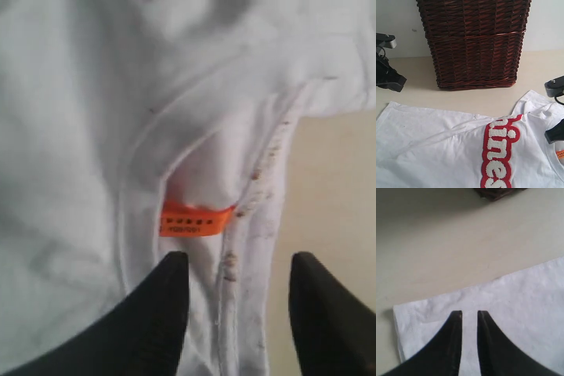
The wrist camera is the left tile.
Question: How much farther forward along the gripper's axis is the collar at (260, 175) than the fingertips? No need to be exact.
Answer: ~9 centimetres

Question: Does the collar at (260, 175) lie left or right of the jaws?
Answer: right

